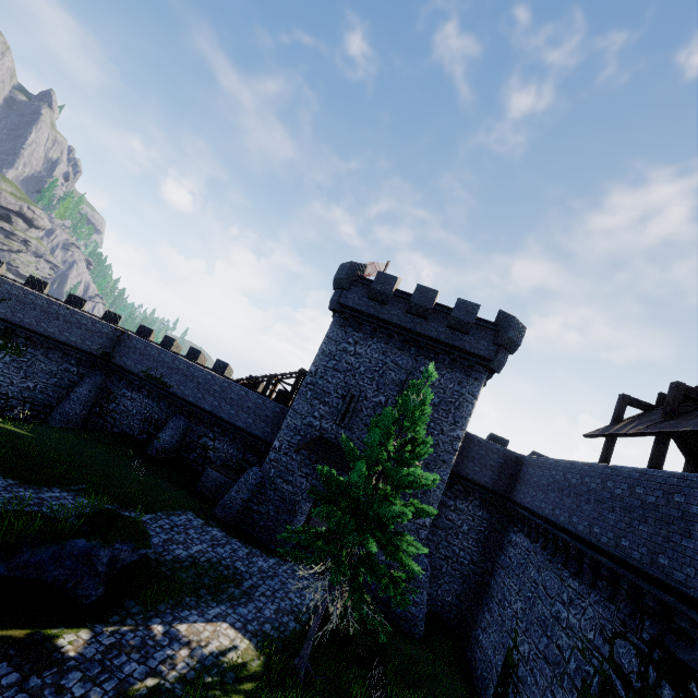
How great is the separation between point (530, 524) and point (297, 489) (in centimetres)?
1209

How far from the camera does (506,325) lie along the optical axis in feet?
64.3

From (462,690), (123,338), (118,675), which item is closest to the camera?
(118,675)

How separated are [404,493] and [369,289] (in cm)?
1207

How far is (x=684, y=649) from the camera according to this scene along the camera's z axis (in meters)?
7.24

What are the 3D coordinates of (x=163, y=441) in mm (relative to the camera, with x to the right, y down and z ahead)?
(-13054, 6470, 24500)

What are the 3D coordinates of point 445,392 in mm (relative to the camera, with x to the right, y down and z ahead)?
(5540, 2473, 20031)

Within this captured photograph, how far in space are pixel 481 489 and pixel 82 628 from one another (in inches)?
744

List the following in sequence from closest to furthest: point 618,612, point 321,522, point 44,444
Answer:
point 618,612 → point 44,444 → point 321,522

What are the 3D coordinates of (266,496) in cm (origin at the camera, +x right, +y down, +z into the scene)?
(-470, 844, 1992)

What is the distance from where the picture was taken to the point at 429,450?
11.6m

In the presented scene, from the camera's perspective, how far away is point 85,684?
25.8 feet

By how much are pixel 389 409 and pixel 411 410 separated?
127 centimetres

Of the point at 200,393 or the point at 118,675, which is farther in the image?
the point at 200,393

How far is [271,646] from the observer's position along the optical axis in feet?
38.4

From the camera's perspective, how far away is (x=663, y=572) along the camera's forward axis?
8.02 metres

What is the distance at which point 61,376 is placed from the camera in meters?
26.8

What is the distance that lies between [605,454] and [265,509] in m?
16.8

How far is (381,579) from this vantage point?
1057 centimetres

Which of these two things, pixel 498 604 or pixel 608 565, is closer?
pixel 608 565

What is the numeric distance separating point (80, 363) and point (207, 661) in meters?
25.5

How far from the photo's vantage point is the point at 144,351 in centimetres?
2742
